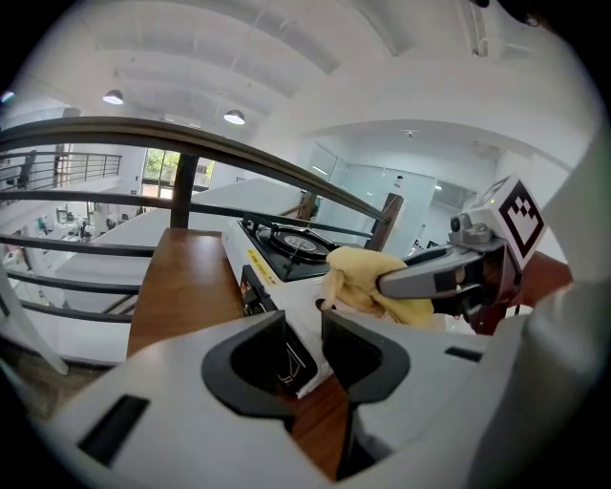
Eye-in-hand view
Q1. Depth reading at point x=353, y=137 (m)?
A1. 3.457 meters

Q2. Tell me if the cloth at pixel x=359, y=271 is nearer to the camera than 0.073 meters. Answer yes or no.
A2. No

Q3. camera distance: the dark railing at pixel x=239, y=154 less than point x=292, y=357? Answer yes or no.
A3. No

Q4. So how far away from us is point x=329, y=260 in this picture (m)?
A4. 0.166 meters

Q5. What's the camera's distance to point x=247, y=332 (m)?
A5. 0.077 meters

